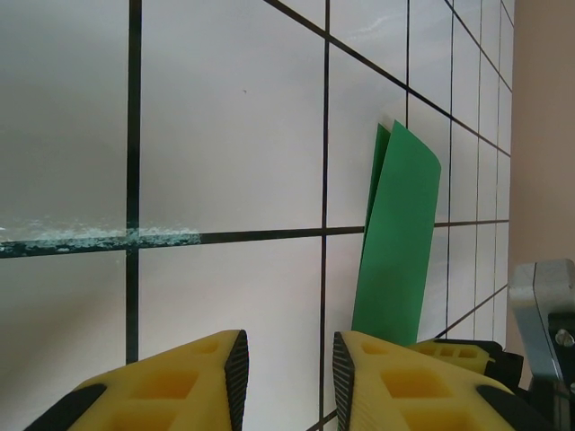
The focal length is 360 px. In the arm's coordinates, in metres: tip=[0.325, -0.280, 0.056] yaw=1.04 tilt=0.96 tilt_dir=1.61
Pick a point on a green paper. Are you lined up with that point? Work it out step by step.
Green paper: at (406, 172)
Where the gripper would land, going straight down: (188, 315)
Gap right in the picture ≈ 0.179 m
Gap up in the picture ≈ 0.066 m
Picture right, in the arm's axes = (cos(yaw), sin(yaw)) = (cos(1.04), sin(1.04)) = (0.506, 0.862)
Picture up, in the arm's axes = (-sin(yaw), cos(yaw)) = (-0.862, 0.506)
Move = gap right × picture right + gap up × picture up = 0.179 × (0.506, 0.862) + 0.066 × (-0.862, 0.506) = (0.034, 0.188) m
Target = tip + move = (0.325, -0.280) + (0.034, 0.188) = (0.359, -0.092) m
Distance to move = √(0.034² + 0.188²) = 0.191 m
Lined up (within 0.02 m)? 0.191 ≥ 0.02, so no
